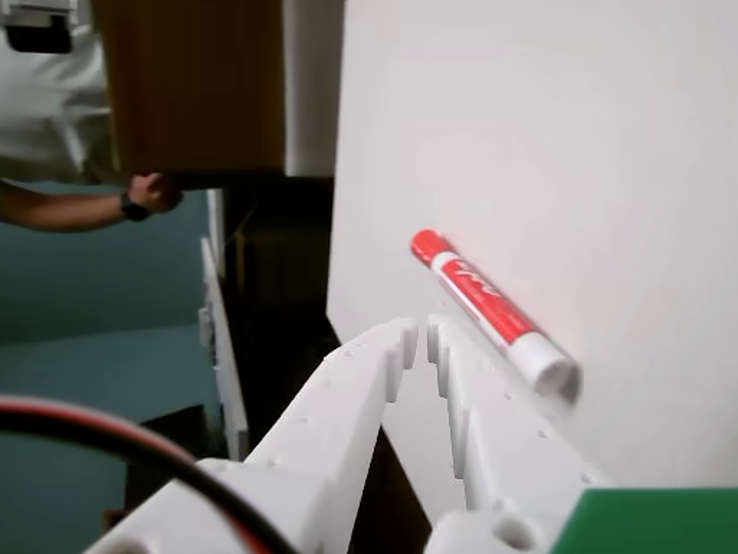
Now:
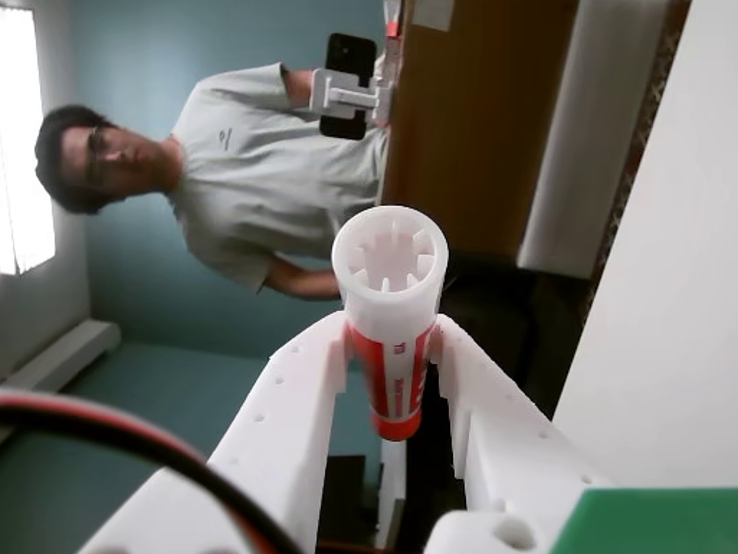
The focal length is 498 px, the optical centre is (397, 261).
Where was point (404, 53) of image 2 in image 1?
out of view
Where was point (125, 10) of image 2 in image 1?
out of view
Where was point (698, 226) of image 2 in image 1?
[377, 97]
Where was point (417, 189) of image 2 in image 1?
[152, 104]
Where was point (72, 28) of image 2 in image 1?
out of view
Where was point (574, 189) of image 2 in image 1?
[322, 89]
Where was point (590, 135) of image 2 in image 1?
[326, 31]
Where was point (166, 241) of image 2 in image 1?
out of view
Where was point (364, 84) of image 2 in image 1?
out of view
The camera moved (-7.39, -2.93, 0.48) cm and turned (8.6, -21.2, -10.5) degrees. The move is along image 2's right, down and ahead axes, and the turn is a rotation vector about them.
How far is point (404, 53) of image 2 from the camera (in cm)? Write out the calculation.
Match in image 1: out of view, so can't triangulate
Depth by eye ≈ 90.6 cm
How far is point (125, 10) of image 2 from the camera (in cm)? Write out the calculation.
Match in image 1: out of view, so can't triangulate
Depth by eye ≈ 330.9 cm
